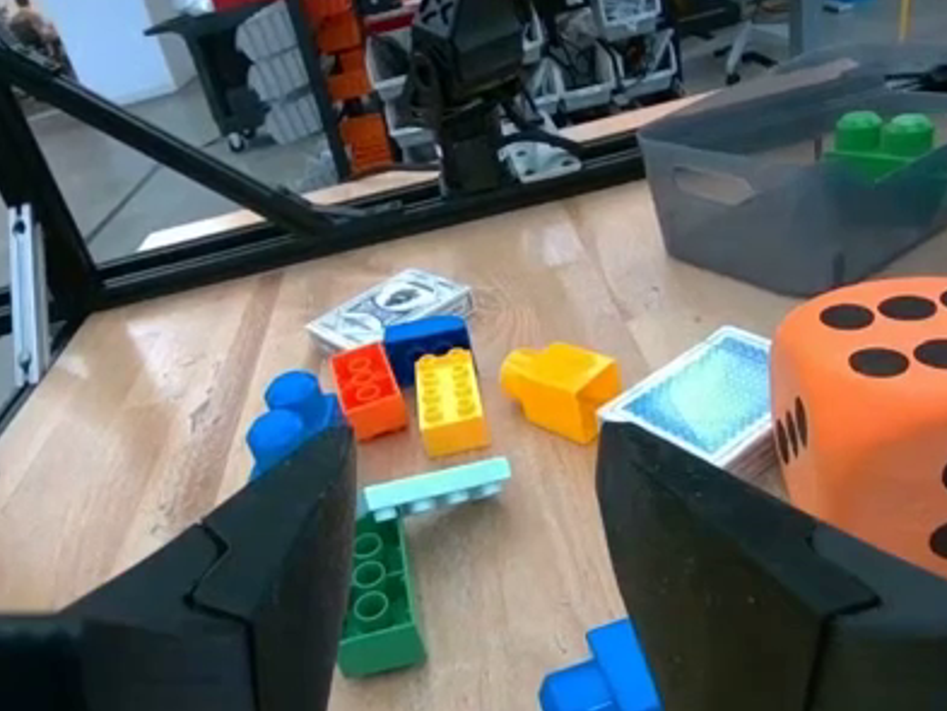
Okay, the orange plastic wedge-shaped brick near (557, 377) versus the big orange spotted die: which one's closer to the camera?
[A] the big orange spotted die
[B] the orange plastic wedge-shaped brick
[A]

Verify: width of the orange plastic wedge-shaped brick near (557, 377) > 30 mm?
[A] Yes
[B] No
[A]

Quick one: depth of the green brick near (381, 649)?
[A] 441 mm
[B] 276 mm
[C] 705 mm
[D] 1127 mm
[B]

